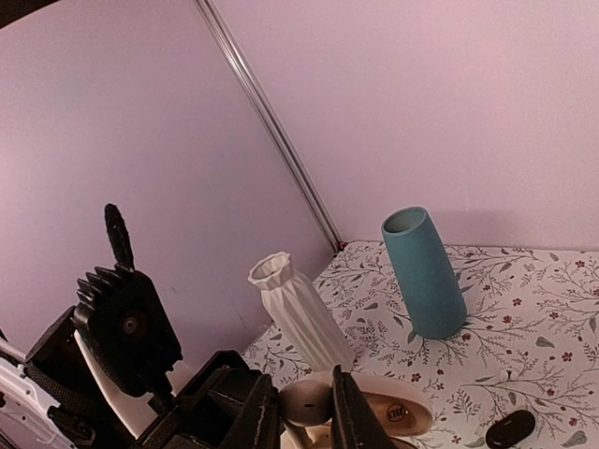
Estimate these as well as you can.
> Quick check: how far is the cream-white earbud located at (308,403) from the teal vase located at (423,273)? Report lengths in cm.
About 37.7 cm apart.
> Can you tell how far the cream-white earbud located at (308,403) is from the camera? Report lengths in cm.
It's 8.6 cm away.
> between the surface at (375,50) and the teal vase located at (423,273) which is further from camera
Probably the surface at (375,50).
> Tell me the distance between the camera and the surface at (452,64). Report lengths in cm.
It's about 43.6 cm away.
